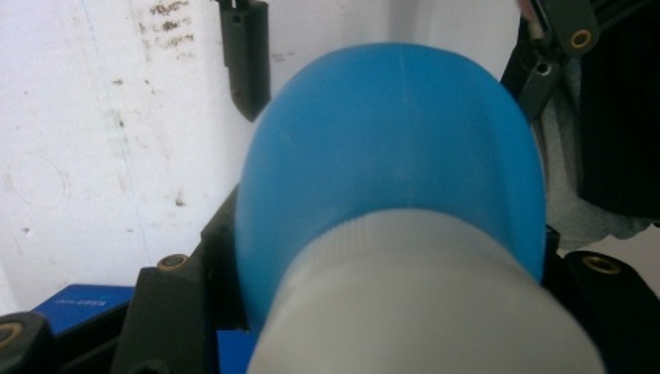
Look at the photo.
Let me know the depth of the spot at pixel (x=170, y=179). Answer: about 27.8 cm
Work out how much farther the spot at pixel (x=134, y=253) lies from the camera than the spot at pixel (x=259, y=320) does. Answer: about 21.7 cm
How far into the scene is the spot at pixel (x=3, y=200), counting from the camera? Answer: about 29.9 cm
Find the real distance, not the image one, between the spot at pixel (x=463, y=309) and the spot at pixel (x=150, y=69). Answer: about 27.5 cm
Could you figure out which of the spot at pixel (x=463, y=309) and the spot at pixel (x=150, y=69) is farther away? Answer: the spot at pixel (x=150, y=69)
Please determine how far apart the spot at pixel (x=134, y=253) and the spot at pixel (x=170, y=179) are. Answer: about 8.4 cm
